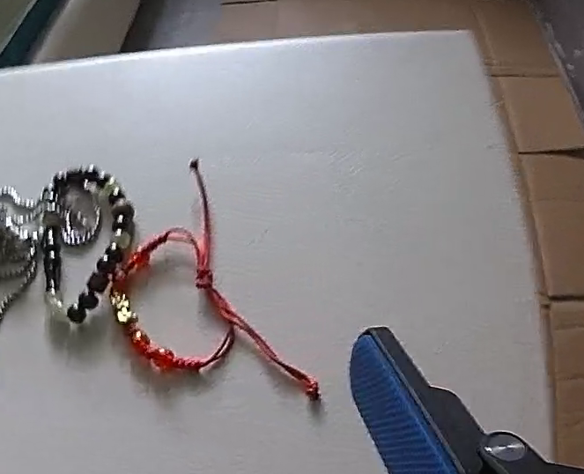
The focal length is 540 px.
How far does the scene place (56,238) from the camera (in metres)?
0.223

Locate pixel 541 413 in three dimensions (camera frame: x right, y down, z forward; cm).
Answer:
(8.4, 5.7, 15.8)

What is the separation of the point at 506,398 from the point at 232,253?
0.116 metres

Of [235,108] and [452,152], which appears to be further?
[235,108]

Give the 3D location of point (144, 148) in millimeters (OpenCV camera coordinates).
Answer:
(-70, -42, 249)

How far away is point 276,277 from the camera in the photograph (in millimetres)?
202

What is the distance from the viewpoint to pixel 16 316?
204 millimetres

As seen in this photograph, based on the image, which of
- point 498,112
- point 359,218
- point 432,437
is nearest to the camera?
point 432,437

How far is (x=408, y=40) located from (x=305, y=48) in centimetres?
5.6

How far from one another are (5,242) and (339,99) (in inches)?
6.65

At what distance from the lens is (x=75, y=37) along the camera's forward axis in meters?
0.704

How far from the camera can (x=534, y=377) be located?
16.5cm

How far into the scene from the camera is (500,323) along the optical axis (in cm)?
17.9

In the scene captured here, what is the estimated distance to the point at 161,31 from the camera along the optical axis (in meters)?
1.070

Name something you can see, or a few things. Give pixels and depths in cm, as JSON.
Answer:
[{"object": "white table", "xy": [381, 151], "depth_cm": 23.0}]

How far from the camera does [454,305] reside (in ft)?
0.609

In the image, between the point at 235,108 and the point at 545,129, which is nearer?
the point at 235,108

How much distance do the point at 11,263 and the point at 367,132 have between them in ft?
0.556
